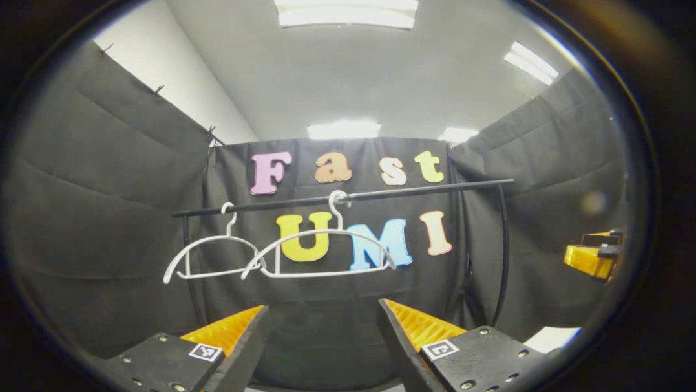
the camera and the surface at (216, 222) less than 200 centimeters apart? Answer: Yes
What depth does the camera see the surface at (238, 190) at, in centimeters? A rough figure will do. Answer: About 100 centimeters
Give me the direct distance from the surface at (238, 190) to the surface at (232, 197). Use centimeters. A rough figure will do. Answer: About 6 centimeters
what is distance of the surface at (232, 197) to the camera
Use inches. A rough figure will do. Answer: About 39 inches
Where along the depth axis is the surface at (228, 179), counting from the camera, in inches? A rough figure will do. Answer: About 40 inches
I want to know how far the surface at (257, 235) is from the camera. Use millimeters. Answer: About 936 millimeters
